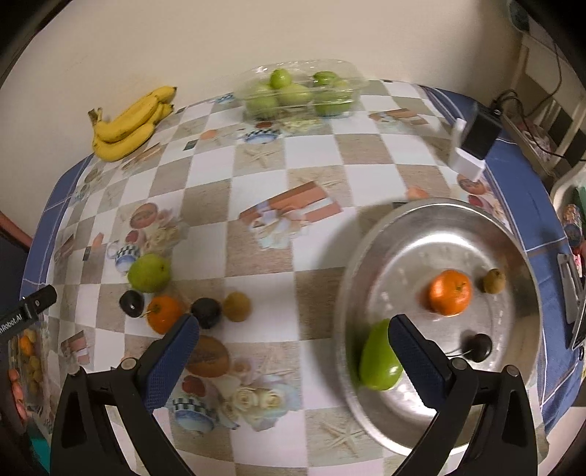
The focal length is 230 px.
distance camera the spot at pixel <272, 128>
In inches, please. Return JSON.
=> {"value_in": 11.1}
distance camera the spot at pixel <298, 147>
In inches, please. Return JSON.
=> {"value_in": 10.2}
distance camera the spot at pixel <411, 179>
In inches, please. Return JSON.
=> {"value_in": 8.8}
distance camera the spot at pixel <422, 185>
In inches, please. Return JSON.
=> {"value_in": 8.6}
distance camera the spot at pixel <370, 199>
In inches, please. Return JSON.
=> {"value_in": 8.6}
